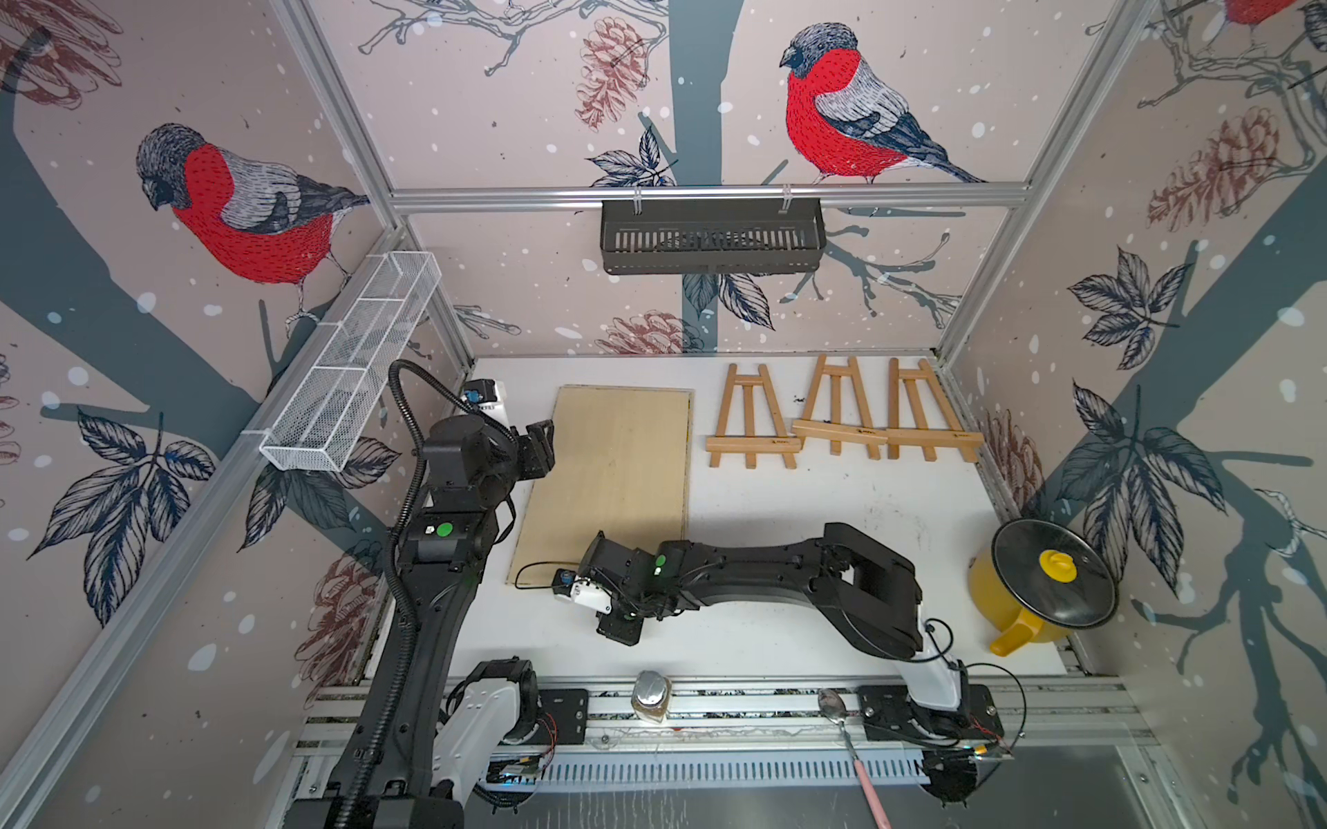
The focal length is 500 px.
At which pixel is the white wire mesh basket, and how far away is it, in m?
(313, 430), 0.707 m
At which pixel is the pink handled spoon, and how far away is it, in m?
(832, 702), 0.769 m
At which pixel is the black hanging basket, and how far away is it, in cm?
(636, 241), 95.3 cm
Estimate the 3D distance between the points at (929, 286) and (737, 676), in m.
0.899
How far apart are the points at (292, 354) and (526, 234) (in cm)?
47.8
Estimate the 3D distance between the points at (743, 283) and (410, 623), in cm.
91.9
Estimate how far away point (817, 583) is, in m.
0.496
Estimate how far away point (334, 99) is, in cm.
79.6
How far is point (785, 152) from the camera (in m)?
0.912
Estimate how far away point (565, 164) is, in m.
0.914
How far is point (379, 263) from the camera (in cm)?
89.1
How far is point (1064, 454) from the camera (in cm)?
86.4
